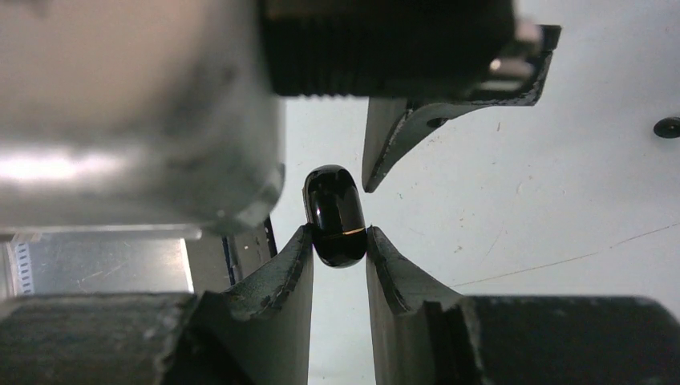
* **how much farther pixel (317,296) is than pixel (571,249):** 8.6 centimeters
* **larger camera distance pixel (579,97) or pixel (568,338):** pixel (579,97)
* **3D dist pixel (284,322) to pixel (131,247):** 47.8 centimeters
* **pixel (284,322) depth estimate:** 6.7 centimeters
* **3D distance between pixel (317,296) and pixel (568,338):** 33.8 centimeters
* **pixel (131,247) distance from lens:** 45.8 centimeters
* **pixel (620,95)–pixel (579,97) distance:** 2.6 centimeters
